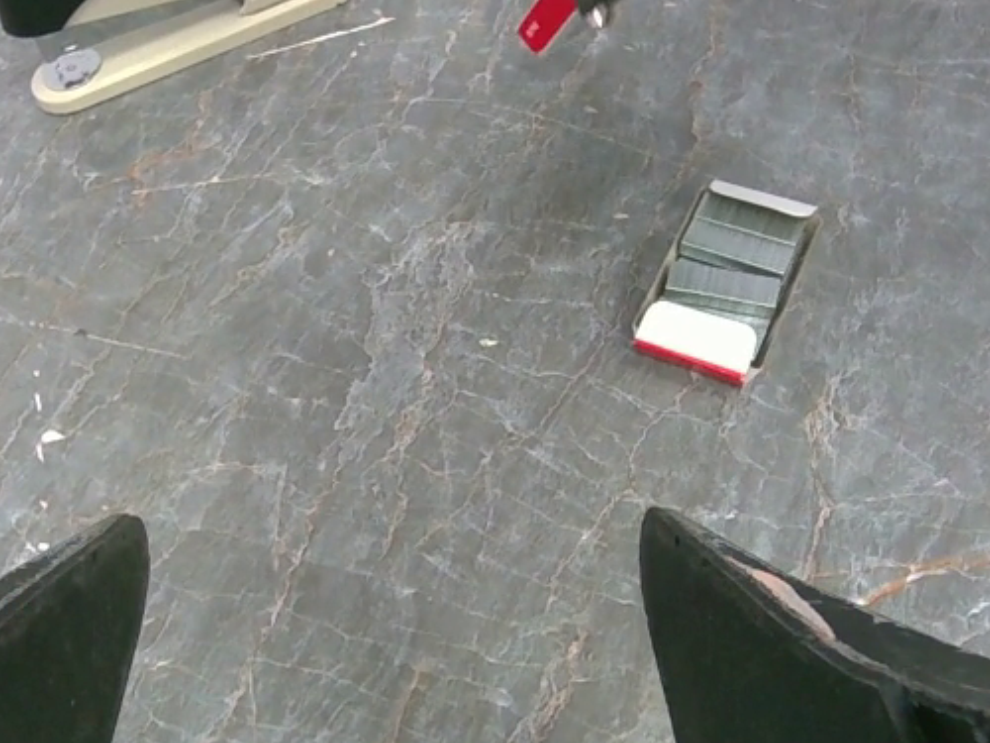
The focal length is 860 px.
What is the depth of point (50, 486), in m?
0.295
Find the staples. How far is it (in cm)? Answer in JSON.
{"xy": [737, 254], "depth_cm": 28.5}
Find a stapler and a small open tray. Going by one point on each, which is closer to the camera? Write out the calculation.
Stapler: pixel (175, 0), depth ~ 37.3 cm
Small open tray: pixel (693, 341), depth ~ 26.7 cm
Depths: 26.7 < 37.3
Answer: small open tray
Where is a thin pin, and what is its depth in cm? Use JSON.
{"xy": [321, 36], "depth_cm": 39.2}
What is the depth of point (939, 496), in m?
0.249
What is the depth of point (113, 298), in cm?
33.2
